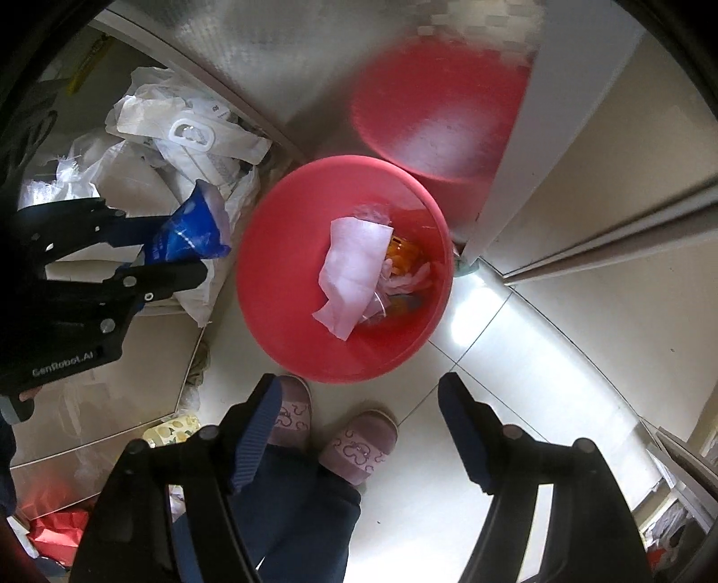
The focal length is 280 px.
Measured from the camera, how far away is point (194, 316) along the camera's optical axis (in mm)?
437

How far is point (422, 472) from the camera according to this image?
1.591ft

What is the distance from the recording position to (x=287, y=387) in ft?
1.696

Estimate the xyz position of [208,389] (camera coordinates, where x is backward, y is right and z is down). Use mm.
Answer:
(-622, -397, 230)

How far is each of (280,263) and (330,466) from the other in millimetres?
379

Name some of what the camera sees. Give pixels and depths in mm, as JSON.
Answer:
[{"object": "floor", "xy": [516, 341], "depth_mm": 446}, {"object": "white tissue", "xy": [355, 274], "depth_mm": 414}, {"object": "red basin", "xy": [287, 287], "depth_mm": 359}, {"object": "white sacks", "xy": [148, 148], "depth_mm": 261}]

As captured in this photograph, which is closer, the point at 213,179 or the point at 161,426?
the point at 213,179

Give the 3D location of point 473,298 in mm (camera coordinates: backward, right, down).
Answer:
(-463, 206, -9)

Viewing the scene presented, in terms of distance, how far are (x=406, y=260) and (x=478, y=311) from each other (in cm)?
17.0

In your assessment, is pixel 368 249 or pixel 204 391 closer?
pixel 368 249

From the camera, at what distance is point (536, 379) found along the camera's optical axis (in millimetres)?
435

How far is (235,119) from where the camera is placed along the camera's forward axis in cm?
30.4

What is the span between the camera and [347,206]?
0.365 metres

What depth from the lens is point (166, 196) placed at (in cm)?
32.1

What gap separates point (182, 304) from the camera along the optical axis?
1.404 ft

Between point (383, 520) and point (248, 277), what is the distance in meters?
0.619

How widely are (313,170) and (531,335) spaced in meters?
0.455
